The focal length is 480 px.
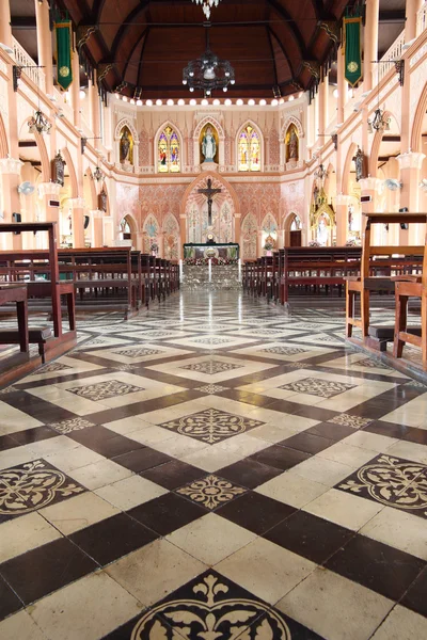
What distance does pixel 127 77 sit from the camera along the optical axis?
24234 millimetres

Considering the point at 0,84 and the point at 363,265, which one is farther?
the point at 0,84

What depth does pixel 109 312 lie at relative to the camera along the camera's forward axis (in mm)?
8977

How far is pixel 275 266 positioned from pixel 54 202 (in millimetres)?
8983

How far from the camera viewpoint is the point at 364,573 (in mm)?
1285

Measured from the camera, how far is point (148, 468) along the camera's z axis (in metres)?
1.94

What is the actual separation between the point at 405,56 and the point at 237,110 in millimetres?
14299

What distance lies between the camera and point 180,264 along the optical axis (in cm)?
2112

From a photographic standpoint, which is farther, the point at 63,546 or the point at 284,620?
the point at 63,546

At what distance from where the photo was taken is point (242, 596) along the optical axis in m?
1.20

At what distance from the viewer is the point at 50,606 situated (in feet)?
3.85

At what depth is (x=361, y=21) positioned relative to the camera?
595 inches

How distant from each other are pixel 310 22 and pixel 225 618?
75.3 feet

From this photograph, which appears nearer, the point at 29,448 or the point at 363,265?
the point at 29,448

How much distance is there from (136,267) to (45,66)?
8251mm

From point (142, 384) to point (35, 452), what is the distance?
1.26 meters

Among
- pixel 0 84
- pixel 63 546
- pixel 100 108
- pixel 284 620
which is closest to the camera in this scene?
pixel 284 620

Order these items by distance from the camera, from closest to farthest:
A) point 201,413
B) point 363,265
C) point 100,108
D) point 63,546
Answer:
point 63,546 < point 201,413 < point 363,265 < point 100,108

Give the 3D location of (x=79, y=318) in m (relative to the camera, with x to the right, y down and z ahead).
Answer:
(-2.21, -0.03, 7.85)

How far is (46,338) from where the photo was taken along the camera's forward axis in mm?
4152

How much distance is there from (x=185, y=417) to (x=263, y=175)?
24.6 metres

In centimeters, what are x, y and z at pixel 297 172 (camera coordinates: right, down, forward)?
(438, -773, 2483)

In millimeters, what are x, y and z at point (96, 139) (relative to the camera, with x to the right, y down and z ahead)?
(-5220, -8080, 21219)
